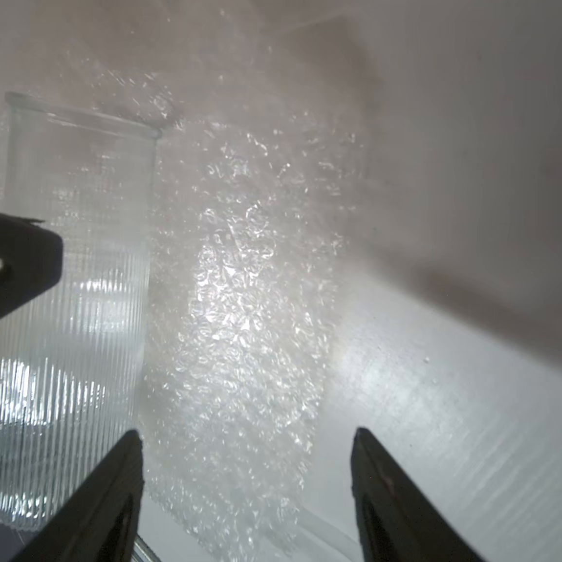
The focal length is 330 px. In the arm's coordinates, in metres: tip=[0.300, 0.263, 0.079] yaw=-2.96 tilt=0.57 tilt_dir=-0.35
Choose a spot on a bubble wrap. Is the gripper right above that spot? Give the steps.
Bubble wrap: at (157, 50)
Where the gripper would land: (308, 356)
Error right in the image ≈ -0.081 m
Error up in the image ≈ 0.135 m
Image right, in the arm's axes = (cos(yaw), sin(yaw)) = (cos(-2.96), sin(-2.96)) = (-0.984, -0.181)
Image up, in the arm's axes = (-sin(yaw), cos(yaw)) = (0.181, -0.984)
Move = error right × image right + error up × image up = -0.081 × (-0.984, -0.181) + 0.135 × (0.181, -0.984) = (0.104, -0.118) m
Goal = tip + move = (0.300, 0.263) + (0.104, -0.118) = (0.404, 0.145) m
Length of the move = √(0.104² + (-0.118)²) = 0.157 m
Lined up (within 0.02 m)? 0.157 ≥ 0.02, so no
